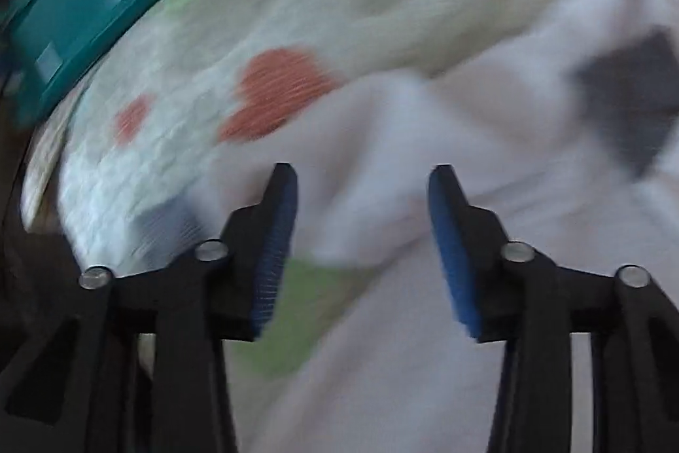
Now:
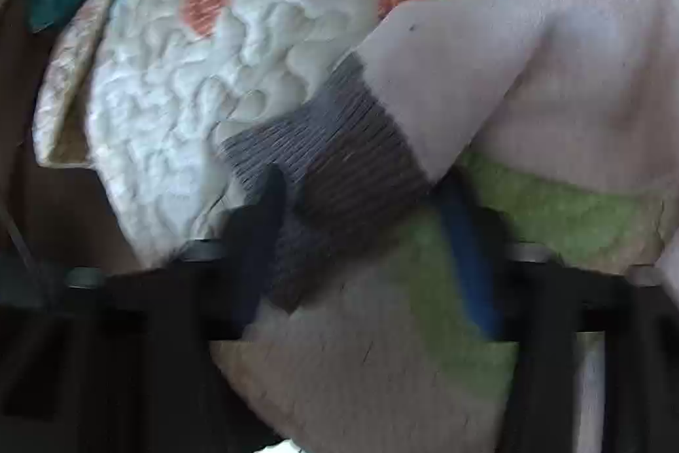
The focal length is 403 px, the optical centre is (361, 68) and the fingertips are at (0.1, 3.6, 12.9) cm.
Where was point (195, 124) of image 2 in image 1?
[120, 205]
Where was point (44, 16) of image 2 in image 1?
[25, 113]
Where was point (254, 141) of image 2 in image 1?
[148, 218]
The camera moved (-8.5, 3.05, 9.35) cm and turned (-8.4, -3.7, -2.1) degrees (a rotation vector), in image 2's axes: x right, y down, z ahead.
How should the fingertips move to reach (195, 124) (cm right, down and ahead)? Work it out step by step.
Match in image 1: (120, 205)
Lens distortion: too large to triangulate
Depth ≈ 17.0 cm
Right of the camera ≈ -7.5 cm
Down from the camera ≈ 2.5 cm
From the fingertips = (right, down, depth) - fingertips = (-7.5, 2.5, 17.0) - (0.1, 3.6, 12.9) = (-7.6, -1.1, 4.1) cm
Between the fingers? no
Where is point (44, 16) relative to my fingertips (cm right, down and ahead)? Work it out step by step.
Match in image 1: (25, 113)
Lens distortion: too large to triangulate
Depth ≈ 22.8 cm
Right of the camera ≈ -23.5 cm
Down from the camera ≈ -3.9 cm
From the fingertips = (right, down, depth) - fingertips = (-23.5, -3.9, 22.8) - (0.1, 3.6, 12.9) = (-23.6, -7.5, 9.9) cm
Between the fingers? no
